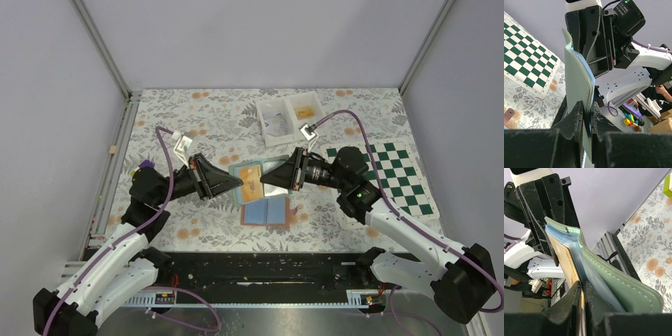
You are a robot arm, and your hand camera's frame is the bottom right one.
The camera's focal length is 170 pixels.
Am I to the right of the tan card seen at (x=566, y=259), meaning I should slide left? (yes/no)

Yes.

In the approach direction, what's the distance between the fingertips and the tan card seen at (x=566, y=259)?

It's 15 millimetres.

